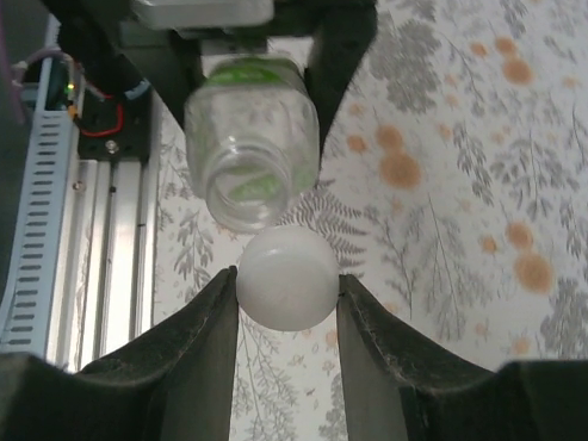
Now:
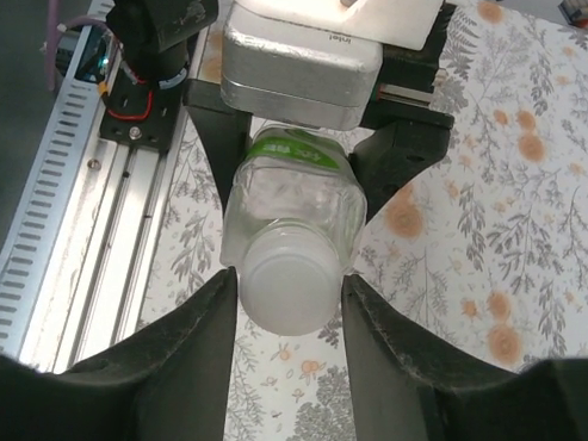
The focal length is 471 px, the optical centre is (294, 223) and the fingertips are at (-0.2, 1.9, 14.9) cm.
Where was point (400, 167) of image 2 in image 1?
[342, 60]
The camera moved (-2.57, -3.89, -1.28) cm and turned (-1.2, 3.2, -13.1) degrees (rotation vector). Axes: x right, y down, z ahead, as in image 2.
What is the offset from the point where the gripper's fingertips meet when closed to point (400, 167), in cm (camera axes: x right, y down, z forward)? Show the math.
Same point in image 1: (342, 60)
Lens distortion: small
Corrected for the turn = (342, 60) rotated by (1.2, -3.2, 13.1) degrees = (353, 62)
Disparity in y = 62 - 167 = -105 px
Pixels from centre = 62 - 223 = -161 px
Depth = (focal length · move down - pixels from centre · move ahead) / disparity = (471 · (-3.89) - (-161) · (-1.28)) / (-105) = (-1832.19 - 206.08) / (-105) = -2038.27 / (-105) = 19.4 cm
Right of the camera = (x - centre x) · depth / focal length = (400 - 294) · 19.4 / 471 = 4.4 cm
Down from the camera = (y - centre y) · depth / focal length = (167 - 223) · 19.4 / 471 = -2.3 cm
Offset = (right, down, depth) - fingertips = (4.4, -2.3, 19.4) - (-0.2, 1.9, 14.9) = (4.6, -4.2, 4.5) cm
Between the fingers? no
